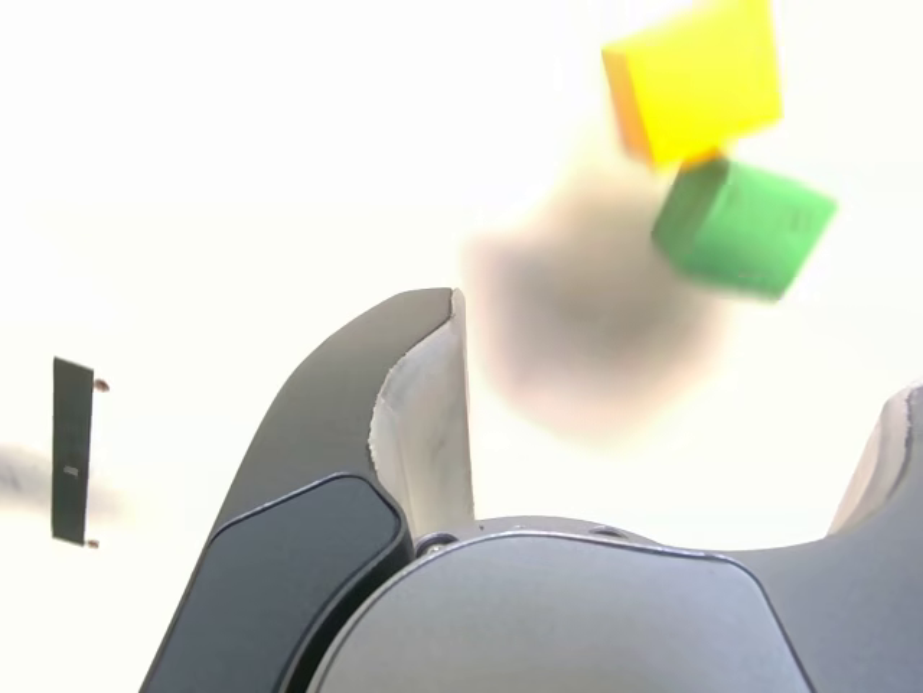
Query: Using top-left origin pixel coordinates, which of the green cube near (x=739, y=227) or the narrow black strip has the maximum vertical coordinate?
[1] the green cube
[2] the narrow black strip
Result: 2
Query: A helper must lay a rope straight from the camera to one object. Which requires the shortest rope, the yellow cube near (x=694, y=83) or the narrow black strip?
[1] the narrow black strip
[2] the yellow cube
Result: 2
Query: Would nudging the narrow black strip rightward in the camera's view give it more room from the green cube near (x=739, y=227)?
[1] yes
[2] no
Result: 2
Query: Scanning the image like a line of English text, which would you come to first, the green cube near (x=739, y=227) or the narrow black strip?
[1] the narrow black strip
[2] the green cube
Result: 1
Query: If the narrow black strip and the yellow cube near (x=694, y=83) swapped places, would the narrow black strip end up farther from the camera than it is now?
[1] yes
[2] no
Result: 2
